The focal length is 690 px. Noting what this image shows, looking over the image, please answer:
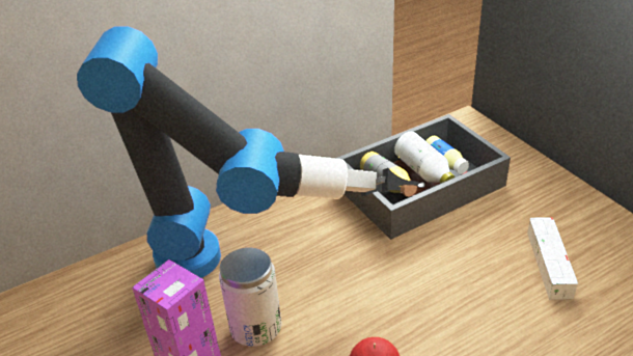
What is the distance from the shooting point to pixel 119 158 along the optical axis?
65.16 inches

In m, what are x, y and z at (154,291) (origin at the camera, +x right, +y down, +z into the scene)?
(-0.224, 0.157, 0.965)

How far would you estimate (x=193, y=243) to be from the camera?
1217 millimetres

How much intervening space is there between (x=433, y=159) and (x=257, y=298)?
50.4cm

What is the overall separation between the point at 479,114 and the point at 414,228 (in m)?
0.45

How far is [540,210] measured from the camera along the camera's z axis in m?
1.37

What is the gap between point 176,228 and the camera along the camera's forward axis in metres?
1.20

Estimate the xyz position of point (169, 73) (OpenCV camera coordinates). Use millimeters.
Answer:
(-333, -238, 1610)

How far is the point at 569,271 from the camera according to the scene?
118.0 centimetres

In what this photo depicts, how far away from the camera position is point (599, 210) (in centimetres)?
136.4

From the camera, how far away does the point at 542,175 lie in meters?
1.46

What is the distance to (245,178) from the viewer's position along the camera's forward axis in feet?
3.39

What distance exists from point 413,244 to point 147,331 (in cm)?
53.1

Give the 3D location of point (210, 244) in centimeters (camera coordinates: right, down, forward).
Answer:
(-19.7, 12.4, 129.6)

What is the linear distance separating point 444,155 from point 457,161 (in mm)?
32

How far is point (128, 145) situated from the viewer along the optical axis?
1124 millimetres

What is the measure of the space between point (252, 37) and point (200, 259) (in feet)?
2.09
